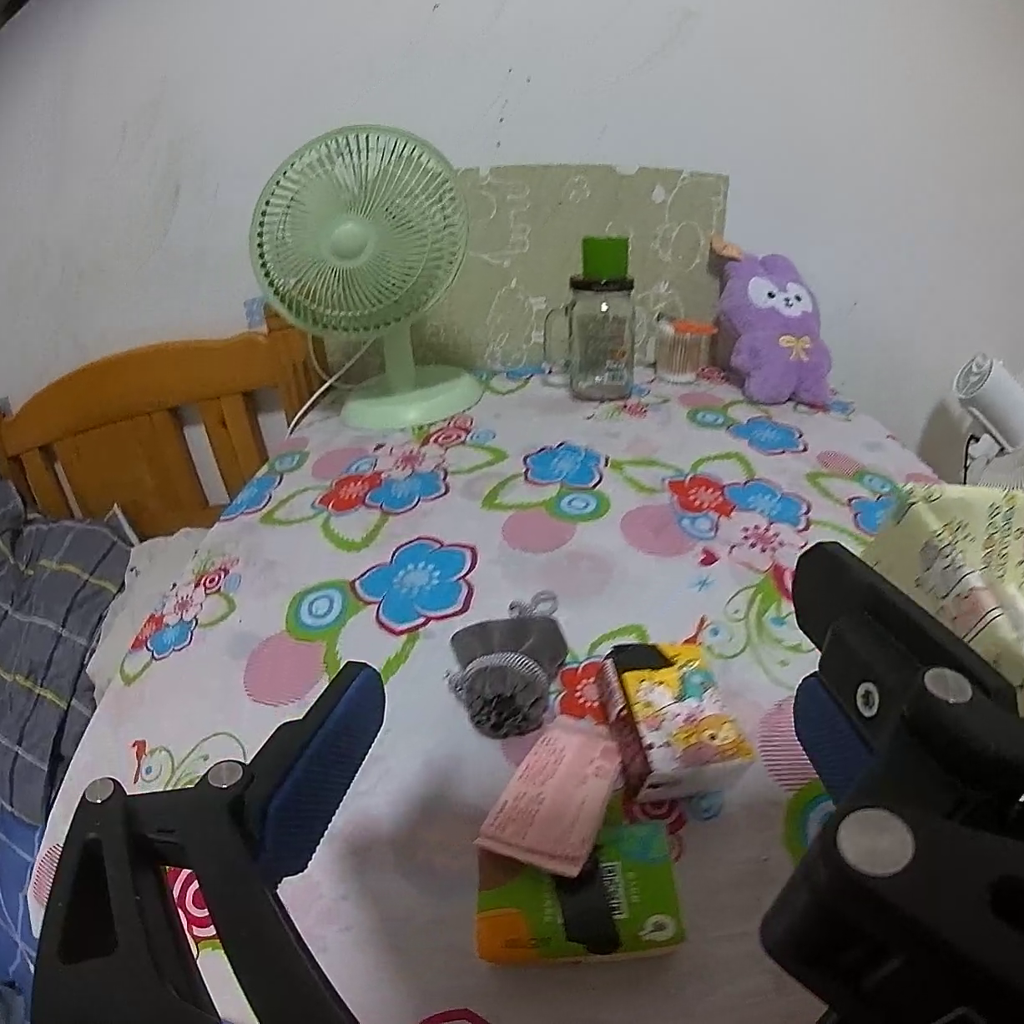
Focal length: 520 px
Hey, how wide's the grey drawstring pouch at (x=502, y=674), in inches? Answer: Maybe 2.3 in.
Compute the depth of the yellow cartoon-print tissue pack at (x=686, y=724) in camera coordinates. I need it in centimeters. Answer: The depth is 20.5 cm.
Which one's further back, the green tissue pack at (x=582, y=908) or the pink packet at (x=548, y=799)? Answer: That's the pink packet.
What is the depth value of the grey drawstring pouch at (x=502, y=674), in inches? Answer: Roughly 8.6 in from the viewpoint.
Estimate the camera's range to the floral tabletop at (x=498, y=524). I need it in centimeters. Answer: Roughly 38.0 cm from the viewpoint.
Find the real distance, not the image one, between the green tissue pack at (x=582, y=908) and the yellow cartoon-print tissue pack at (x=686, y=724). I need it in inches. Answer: About 3.6 in.
